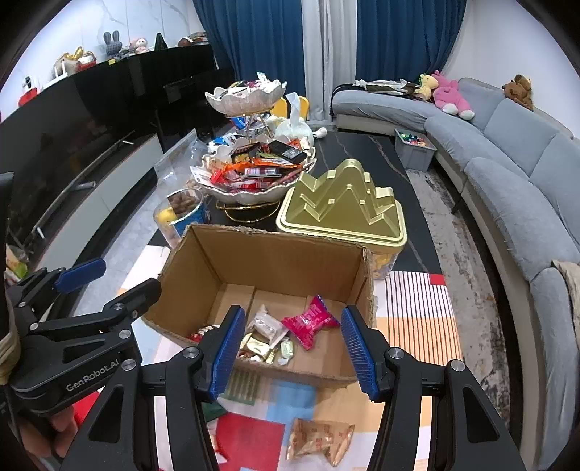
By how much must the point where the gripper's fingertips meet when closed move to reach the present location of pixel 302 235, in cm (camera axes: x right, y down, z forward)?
(0.9, -5.2, 12.8)

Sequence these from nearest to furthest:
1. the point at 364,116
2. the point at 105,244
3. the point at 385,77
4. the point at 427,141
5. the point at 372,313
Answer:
the point at 372,313 → the point at 105,244 → the point at 427,141 → the point at 364,116 → the point at 385,77

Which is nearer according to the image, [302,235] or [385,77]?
[302,235]

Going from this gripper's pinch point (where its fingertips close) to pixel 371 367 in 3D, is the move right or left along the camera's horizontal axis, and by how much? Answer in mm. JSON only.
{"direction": "right", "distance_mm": 30}

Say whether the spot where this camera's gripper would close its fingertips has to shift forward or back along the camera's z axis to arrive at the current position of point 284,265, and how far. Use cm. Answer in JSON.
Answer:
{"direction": "forward", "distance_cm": 17.8}

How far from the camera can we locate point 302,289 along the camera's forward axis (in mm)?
347

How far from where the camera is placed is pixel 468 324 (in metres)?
0.666

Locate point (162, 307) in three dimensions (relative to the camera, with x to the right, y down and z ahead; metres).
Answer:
(-0.159, 0.071, 0.231)

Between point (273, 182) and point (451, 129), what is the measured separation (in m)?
1.380

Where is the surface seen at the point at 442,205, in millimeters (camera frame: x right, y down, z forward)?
(924, -269, 1141)

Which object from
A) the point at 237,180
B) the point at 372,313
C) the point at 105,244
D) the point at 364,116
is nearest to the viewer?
the point at 372,313

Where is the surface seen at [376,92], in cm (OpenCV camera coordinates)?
(70.0, -132.5, 144.4)

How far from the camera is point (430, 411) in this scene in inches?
8.79

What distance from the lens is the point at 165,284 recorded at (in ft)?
0.778

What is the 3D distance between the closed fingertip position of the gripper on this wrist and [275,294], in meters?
0.248

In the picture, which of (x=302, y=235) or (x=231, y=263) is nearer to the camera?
(x=302, y=235)

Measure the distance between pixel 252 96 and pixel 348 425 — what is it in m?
0.603

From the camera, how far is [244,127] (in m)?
0.755

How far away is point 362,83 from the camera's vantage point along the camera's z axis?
1501 millimetres

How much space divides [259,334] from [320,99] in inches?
97.22

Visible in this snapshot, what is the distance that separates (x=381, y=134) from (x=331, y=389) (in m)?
1.837

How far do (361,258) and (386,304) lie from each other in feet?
0.505

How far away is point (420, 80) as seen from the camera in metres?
1.532

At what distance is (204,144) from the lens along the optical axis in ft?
1.840

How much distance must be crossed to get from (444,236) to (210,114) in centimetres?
200.7

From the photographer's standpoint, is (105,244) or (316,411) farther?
(105,244)

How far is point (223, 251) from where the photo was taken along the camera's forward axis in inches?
12.27
